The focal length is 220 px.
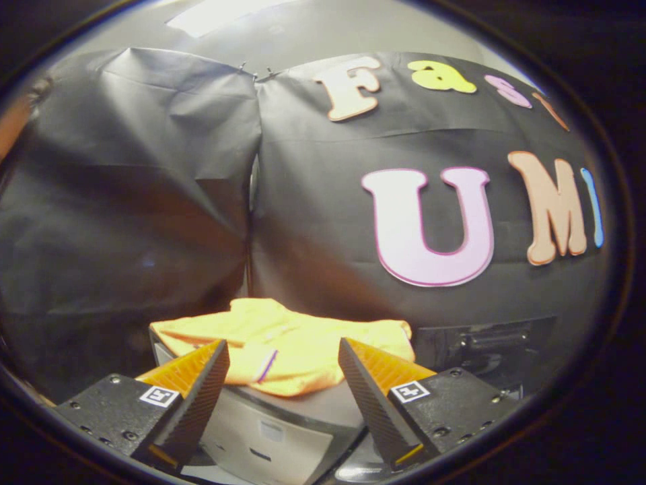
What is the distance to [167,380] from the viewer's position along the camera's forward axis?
6.3 centimetres

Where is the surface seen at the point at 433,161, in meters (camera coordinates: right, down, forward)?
(0.283, -0.231, 0.470)

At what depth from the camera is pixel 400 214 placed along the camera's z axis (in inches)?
19.65

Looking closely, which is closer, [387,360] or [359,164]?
[387,360]

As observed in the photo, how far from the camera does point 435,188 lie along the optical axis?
1.535 ft

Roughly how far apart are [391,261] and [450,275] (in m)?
0.150

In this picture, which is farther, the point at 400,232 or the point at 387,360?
the point at 400,232

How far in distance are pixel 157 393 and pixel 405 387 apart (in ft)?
0.335

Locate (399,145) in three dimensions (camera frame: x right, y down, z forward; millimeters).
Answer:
(213, -294, 512)

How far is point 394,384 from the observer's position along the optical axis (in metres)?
0.080

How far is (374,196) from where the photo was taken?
0.526 m

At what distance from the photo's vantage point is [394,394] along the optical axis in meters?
0.065

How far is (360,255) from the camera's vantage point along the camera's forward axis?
527 millimetres

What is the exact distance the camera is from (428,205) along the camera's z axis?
473mm

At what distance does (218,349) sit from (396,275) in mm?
444

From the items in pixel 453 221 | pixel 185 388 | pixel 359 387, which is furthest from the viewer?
pixel 453 221
